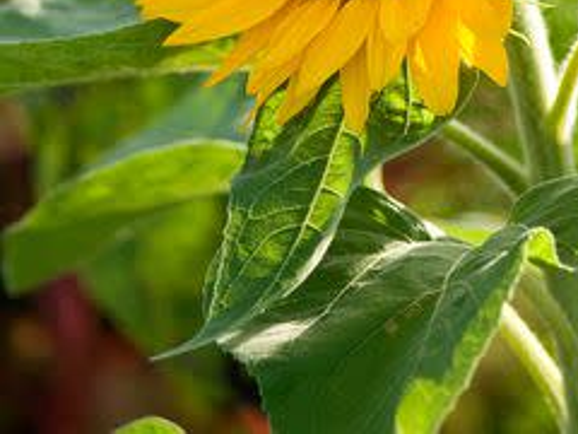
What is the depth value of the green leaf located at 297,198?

70.8 centimetres

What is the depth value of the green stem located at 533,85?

76.3 centimetres

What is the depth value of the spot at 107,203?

90.1 centimetres

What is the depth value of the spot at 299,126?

73.1 centimetres

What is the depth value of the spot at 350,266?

73.8 centimetres

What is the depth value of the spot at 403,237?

76.0 centimetres

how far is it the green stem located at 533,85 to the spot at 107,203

19.1 centimetres

